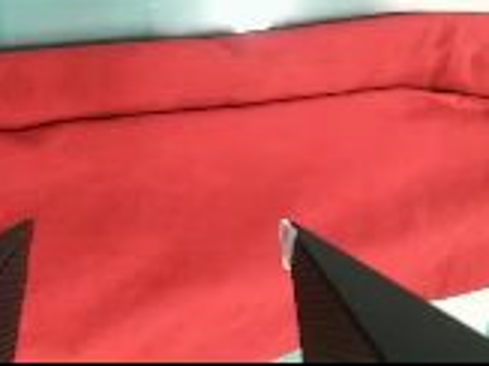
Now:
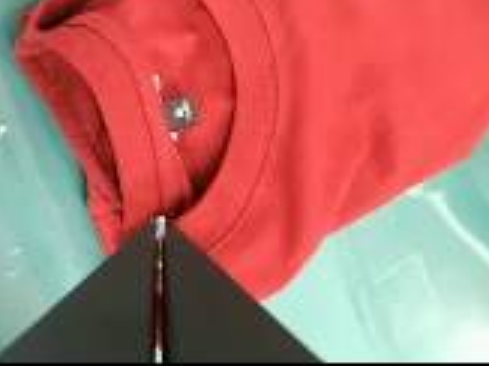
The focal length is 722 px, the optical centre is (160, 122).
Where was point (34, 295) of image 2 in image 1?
out of view
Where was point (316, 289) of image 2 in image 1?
out of view
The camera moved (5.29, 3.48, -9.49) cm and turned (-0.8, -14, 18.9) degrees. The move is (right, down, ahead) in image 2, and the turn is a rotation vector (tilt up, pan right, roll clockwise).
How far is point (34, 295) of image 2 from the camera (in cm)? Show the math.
In image 1: out of view, so can't triangulate
Estimated depth ~ 33.3 cm
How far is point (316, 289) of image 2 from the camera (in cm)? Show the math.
In image 1: out of view, so can't triangulate
Estimated depth ~ 43.2 cm
